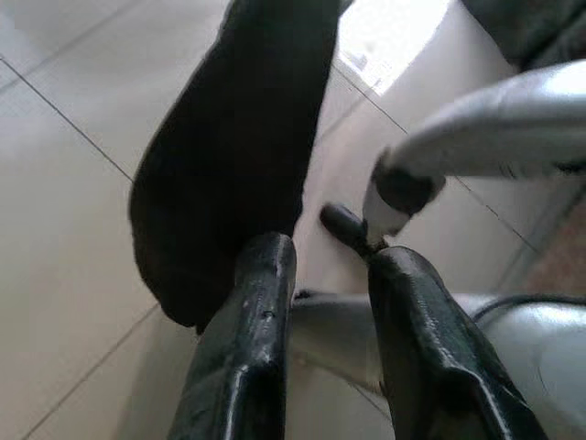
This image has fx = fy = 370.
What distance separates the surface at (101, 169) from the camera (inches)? 31.3 inches.
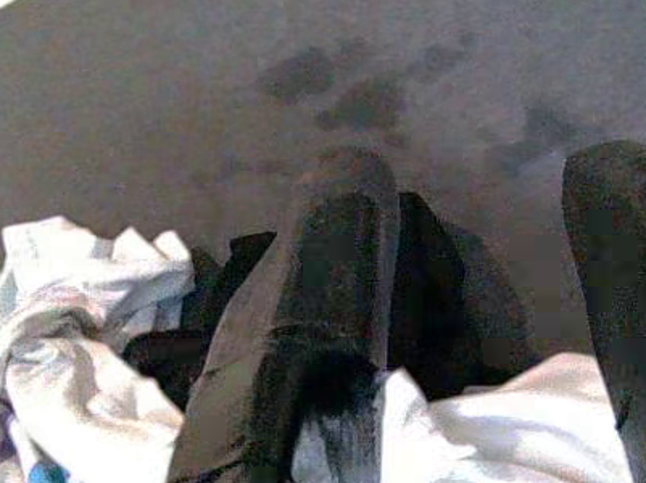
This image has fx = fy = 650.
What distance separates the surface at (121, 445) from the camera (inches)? 9.8 inches.
